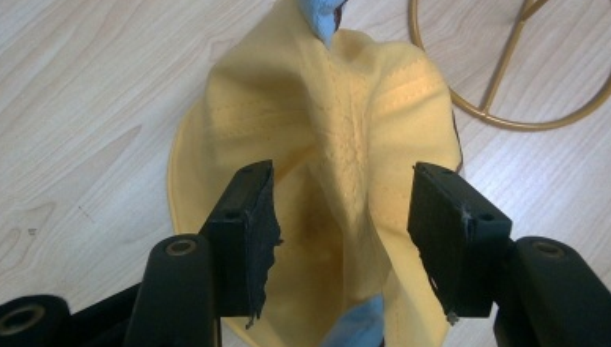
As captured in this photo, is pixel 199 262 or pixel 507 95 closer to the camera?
pixel 199 262

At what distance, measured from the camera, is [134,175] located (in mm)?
223

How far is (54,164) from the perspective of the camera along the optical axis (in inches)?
8.78

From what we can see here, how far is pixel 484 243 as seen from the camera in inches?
2.83

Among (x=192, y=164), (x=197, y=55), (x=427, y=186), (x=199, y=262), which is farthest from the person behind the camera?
(x=197, y=55)

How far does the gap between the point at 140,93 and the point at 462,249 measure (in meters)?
0.225

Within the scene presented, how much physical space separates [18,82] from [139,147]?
9.2 centimetres

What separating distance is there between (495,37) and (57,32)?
30.5 centimetres

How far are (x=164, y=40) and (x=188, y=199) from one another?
11.2 cm

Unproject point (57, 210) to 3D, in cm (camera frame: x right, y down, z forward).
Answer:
(-15.8, 2.4, 21.9)

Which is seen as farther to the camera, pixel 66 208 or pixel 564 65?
pixel 564 65

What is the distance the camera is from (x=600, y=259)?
0.222 metres

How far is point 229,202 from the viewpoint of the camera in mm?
82

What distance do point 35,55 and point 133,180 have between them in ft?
0.358

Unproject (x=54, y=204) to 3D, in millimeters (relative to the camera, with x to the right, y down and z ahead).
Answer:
(-161, 20, 220)

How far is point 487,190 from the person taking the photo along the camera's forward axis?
0.744 feet

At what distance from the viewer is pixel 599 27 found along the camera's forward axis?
0.246 meters

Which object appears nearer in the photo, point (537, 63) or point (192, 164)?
point (192, 164)

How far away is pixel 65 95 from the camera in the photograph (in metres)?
0.229

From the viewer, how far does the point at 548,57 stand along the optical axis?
0.793 ft

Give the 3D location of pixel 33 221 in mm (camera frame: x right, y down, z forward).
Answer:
(-172, 31, 218)

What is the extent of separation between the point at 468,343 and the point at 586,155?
152 mm

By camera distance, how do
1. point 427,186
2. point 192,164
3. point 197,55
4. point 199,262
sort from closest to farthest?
point 199,262 < point 427,186 < point 192,164 < point 197,55
